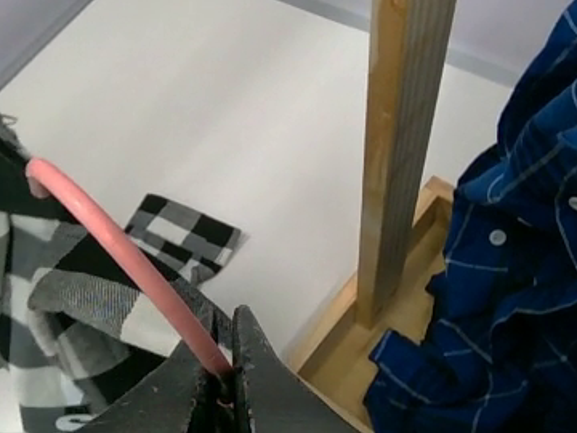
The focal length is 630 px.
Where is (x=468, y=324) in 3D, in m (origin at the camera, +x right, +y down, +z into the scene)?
(0.139, 0.084, 0.495)

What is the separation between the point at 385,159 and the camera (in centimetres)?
33.6

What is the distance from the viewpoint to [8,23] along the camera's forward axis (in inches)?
31.70

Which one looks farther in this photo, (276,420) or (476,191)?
(476,191)

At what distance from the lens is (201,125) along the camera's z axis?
0.70 meters

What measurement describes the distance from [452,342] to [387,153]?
230 millimetres

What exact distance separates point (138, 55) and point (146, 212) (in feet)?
0.76

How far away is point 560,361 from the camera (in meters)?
0.47

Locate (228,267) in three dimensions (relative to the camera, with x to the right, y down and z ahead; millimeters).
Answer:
(-59, 49, 609)

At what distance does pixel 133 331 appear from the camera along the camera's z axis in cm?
19.3

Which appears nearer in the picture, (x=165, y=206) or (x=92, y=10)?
(x=165, y=206)

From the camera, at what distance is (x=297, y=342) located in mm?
566

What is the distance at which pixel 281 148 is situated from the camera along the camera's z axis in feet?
2.22

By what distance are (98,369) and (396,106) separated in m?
0.18

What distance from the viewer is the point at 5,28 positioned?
0.80 meters

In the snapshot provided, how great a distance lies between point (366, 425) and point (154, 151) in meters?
0.36

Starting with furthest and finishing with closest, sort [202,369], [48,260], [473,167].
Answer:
[473,167] → [48,260] → [202,369]

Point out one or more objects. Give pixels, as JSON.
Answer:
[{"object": "hanger", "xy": [117, 246]}]
